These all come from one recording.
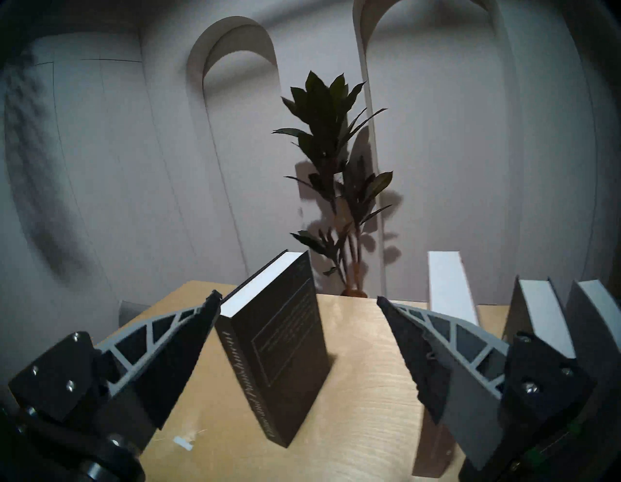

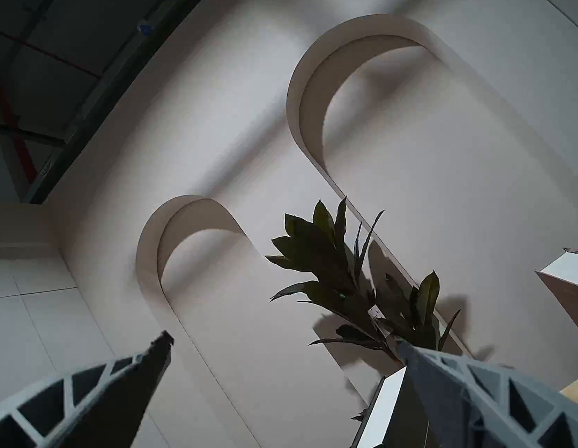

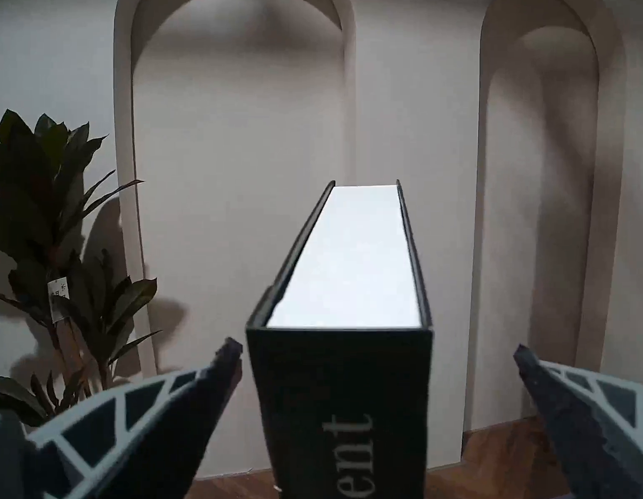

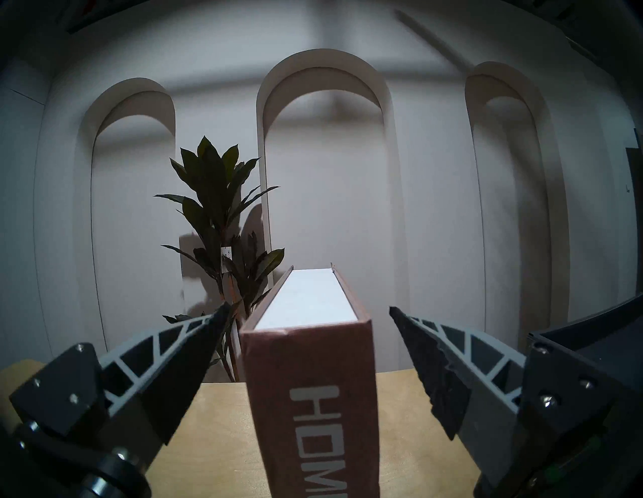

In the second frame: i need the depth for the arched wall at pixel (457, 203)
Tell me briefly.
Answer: Depth: 155 cm.
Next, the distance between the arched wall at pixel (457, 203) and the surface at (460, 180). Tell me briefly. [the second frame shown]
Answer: My estimate is 11 cm.
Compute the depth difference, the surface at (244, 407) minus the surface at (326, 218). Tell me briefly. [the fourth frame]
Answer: Approximately -115 cm.
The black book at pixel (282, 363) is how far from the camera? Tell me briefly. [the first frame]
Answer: Around 31 cm.
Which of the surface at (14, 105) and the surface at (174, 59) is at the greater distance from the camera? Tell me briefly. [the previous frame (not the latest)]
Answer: The surface at (174, 59) is deeper.
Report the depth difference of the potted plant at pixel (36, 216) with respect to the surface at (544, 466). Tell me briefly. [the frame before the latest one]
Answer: Around -53 cm, I think.
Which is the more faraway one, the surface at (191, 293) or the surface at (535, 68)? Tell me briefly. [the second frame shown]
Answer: The surface at (191, 293).
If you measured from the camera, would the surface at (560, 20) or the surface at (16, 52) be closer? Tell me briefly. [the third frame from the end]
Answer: Going with the surface at (560, 20).
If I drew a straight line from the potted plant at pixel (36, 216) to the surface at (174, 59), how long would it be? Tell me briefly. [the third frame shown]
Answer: Around 75 cm, point to point.
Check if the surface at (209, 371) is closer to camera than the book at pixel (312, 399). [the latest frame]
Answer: No
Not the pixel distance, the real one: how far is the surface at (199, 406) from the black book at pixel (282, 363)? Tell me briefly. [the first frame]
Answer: They're about 26 cm apart.
